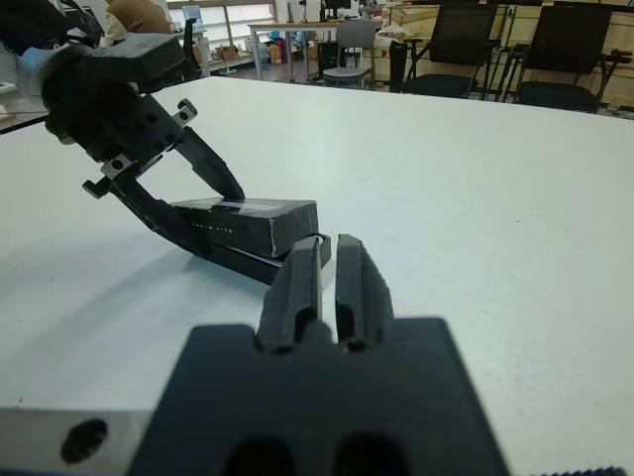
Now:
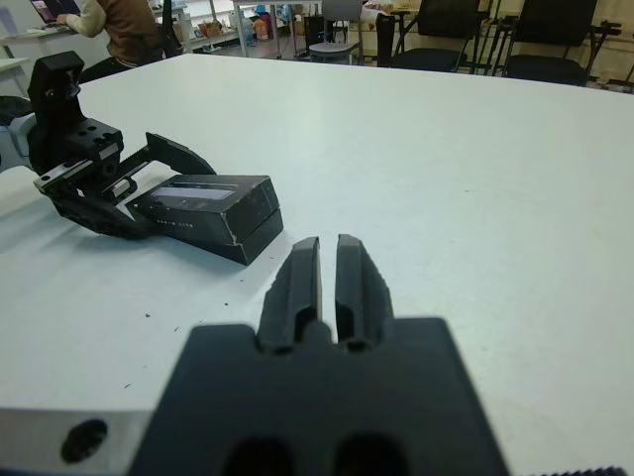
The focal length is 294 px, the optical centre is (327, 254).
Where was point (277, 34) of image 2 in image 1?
[291, 58]
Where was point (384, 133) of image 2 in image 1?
[413, 159]
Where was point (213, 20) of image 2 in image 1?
[230, 44]
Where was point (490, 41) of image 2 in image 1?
[501, 68]
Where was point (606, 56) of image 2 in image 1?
[617, 83]
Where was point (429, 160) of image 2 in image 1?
[463, 187]
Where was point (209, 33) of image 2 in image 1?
[225, 56]
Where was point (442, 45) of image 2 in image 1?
[453, 71]
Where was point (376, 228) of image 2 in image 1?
[418, 260]
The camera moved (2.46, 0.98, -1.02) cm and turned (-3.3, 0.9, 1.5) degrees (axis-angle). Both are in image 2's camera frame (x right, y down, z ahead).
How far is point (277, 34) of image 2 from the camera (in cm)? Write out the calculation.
Same point in image 1: (291, 58)
Lens distortion: small
With the camera's turn undone = (291, 58) rotated by (3.3, -0.9, -1.5) degrees = (279, 33)
Parallax in x = 279 − 277 = 2 px, too small to triangulate
Estimated depth ≈ 326.4 cm
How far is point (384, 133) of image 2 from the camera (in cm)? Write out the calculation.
Same point in image 1: (413, 159)
Lens distortion: small
With the camera's turn undone = (413, 159) rotated by (3.3, -0.9, -1.5) degrees = (407, 138)
Parallax in x = 407 − 384 = 23 px
Pixels from centre = 407 − 327 = 80 px
Depth = (focal length × move right − pixels from centre × move ahead) ÷ parallax = (294 × 2.46 − 80 × (-1.02)) ÷ 23 = (723.24 − (-81.6)) ÷ 23 = 804.84 ÷ 23 = 35.0 cm
